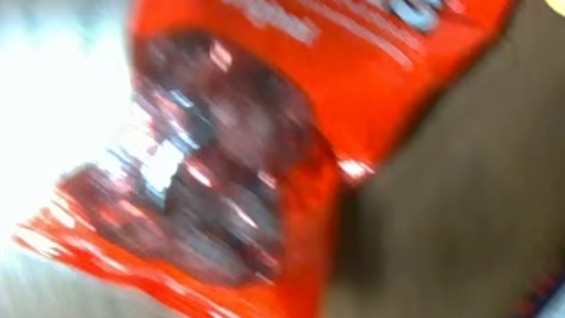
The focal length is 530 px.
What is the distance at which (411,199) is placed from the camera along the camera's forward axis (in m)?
0.195

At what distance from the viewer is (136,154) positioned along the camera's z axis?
6.38 inches

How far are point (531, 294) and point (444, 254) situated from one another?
3.7 centimetres

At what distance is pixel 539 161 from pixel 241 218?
0.110 m

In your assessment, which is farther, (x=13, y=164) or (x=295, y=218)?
(x=13, y=164)

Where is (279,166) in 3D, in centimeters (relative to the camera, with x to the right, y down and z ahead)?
(-0.1, 0.2, 16.3)

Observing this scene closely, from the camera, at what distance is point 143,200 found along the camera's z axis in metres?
0.163

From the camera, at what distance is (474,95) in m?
0.187

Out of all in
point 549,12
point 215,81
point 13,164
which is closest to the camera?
point 215,81

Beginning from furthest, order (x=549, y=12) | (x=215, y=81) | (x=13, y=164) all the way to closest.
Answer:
(x=13, y=164)
(x=549, y=12)
(x=215, y=81)

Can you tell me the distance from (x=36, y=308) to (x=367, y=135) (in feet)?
0.502

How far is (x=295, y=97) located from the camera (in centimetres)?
16.1

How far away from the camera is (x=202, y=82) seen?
16.0 cm

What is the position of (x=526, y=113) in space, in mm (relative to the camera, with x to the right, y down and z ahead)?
(87, -16, 186)

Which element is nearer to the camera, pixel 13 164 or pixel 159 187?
pixel 159 187

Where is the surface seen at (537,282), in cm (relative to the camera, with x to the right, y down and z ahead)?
(9.8, 4.7, 19.5)

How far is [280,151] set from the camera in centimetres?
16.3

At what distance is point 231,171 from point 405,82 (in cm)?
6.0

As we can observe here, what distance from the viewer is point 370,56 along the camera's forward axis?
162mm

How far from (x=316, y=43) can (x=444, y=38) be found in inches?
1.58

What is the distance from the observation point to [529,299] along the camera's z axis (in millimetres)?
195

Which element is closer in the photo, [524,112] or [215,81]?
[215,81]
